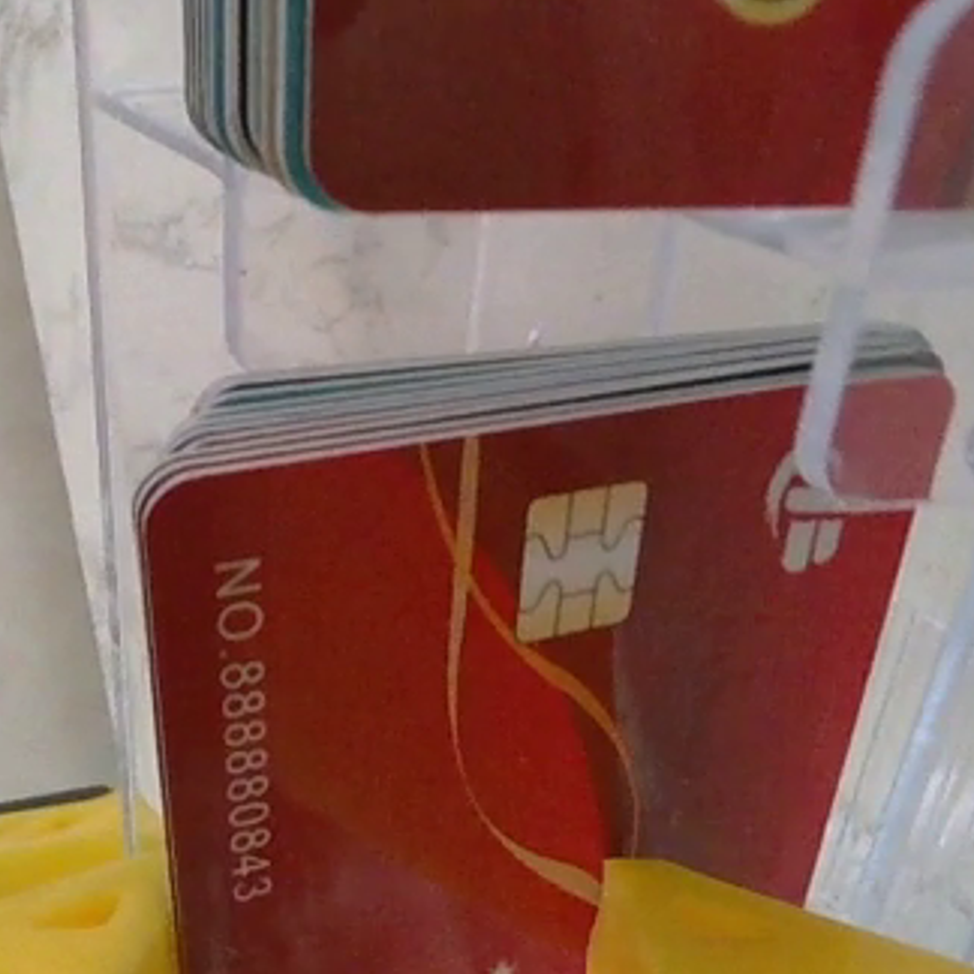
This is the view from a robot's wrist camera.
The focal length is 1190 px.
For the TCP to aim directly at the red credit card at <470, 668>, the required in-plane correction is 0.5 cm right and 2.7 cm up.
